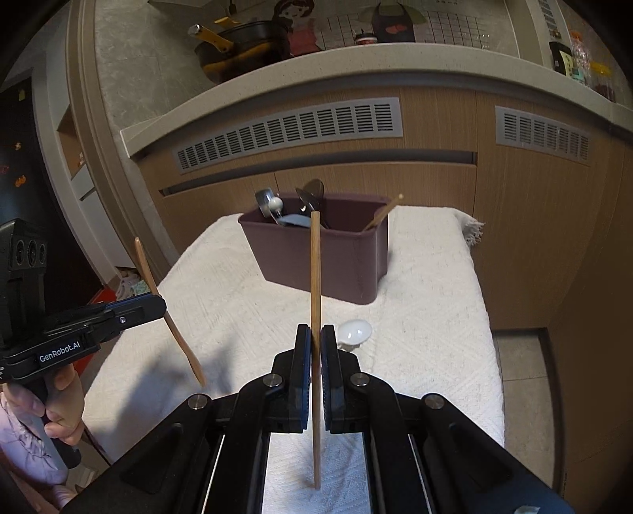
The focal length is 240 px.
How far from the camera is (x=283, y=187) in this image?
54.4 centimetres

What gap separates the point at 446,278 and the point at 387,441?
0.968ft

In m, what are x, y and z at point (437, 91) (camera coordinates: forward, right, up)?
(0.312, 0.221, 0.321)

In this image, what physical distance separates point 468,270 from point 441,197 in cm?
21.3

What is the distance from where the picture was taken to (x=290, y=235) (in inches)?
10.82

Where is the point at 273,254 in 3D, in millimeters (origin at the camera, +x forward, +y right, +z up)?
(316, -54, 19)

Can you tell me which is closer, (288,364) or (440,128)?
(288,364)

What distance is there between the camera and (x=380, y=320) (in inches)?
10.68

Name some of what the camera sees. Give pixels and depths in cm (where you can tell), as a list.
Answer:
- wooden cabinets (526, 206)
- dark pot (237, 51)
- counter (356, 67): 31.2 cm

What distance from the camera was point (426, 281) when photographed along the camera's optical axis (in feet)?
0.993

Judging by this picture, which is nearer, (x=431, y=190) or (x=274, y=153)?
(x=431, y=190)

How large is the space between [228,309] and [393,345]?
230 mm

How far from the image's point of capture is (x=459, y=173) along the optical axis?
398 millimetres

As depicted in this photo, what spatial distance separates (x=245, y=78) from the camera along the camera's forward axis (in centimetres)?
36.7

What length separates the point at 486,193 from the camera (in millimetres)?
399

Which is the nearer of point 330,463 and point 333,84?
point 330,463

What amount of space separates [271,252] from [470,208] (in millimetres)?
419

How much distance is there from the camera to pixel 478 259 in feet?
1.637
